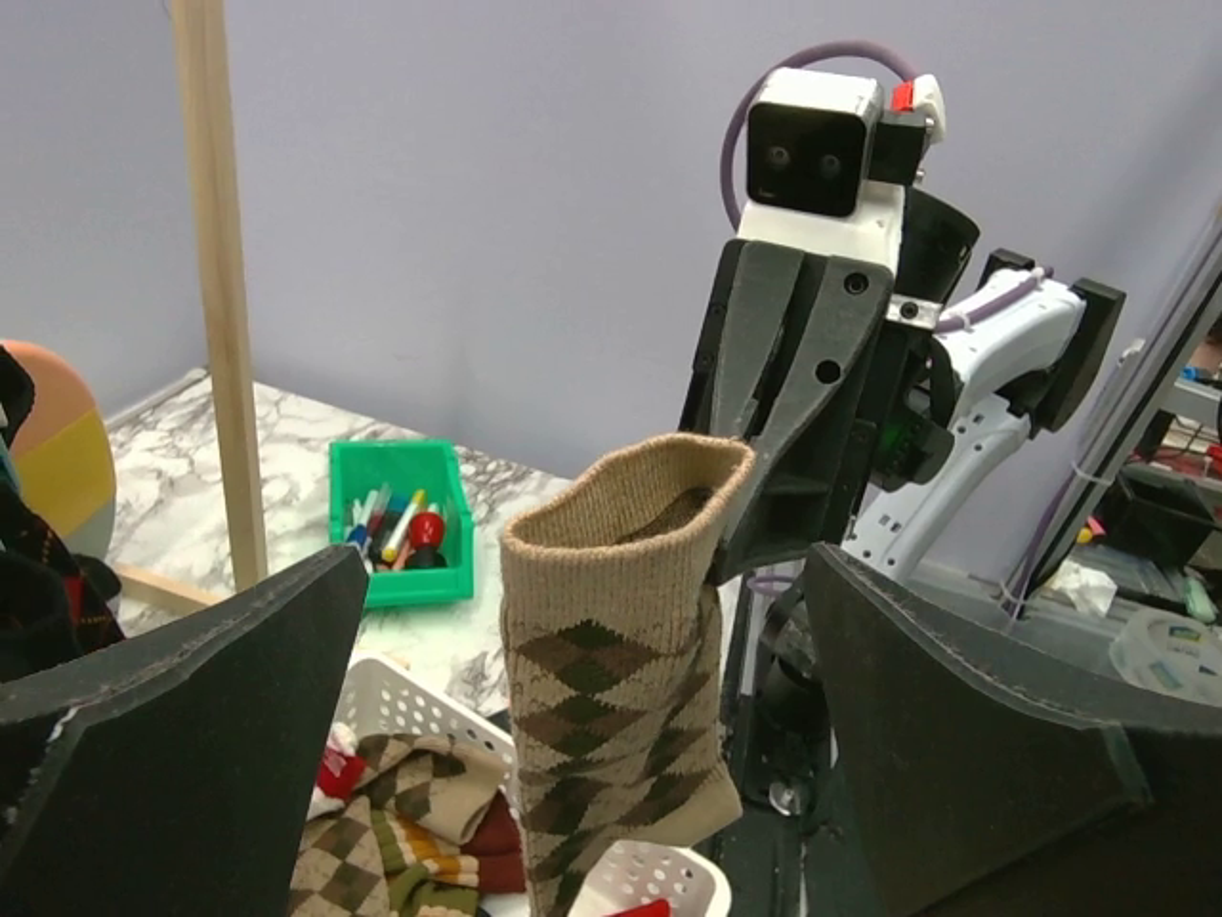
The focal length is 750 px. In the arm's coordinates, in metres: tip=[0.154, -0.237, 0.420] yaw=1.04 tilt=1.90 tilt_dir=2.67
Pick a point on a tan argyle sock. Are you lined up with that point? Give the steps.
Tan argyle sock: at (608, 612)
Going straight down, the gripper lands at: (582, 566)
Offset right in the image ≈ 0.007 m
Offset up in the image ≈ 0.005 m, ignoring height (the point only appears below the landing spot because of the viewpoint)
Image right, in the arm's axes = (cos(yaw), sin(yaw)) = (cos(1.04), sin(1.04)) = (0.506, 0.862)
Image up, in the arm's axes = (-sin(yaw), cos(yaw)) = (-0.862, 0.506)
Move = offset right * image right + offset up * image up = 0.007 * (0.506, 0.862) + 0.005 * (-0.862, 0.506) = (-0.001, 0.009) m
Target = tip + move = (0.154, -0.237) + (-0.001, 0.009) = (0.153, -0.228) m
Distance to move = sqrt((-0.001)^2 + 0.009^2) = 0.009 m
Lined up (within 0.02 m)? 0.009 < 0.02, so yes
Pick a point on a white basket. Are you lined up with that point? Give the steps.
White basket: at (384, 702)
Going straight down, the gripper lands at: (582, 566)
Offset right in the image ≈ -0.104 m
Offset up in the image ≈ 0.258 m, ignoring height (the point only appears below the landing spot because of the viewpoint)
Image right, in the arm's axes = (cos(yaw), sin(yaw)) = (cos(1.04), sin(1.04)) = (0.506, 0.862)
Image up, in the arm's axes = (-sin(yaw), cos(yaw)) = (-0.862, 0.506)
Move = offset right * image right + offset up * image up = -0.104 * (0.506, 0.862) + 0.258 * (-0.862, 0.506) = (-0.275, 0.041) m
Target = tip + move = (0.154, -0.237) + (-0.275, 0.041) = (-0.121, -0.196) m
Distance to move = sqrt((-0.275)^2 + 0.041^2) = 0.278 m
Lined up (within 0.02 m)? 0.278 >= 0.02, so no
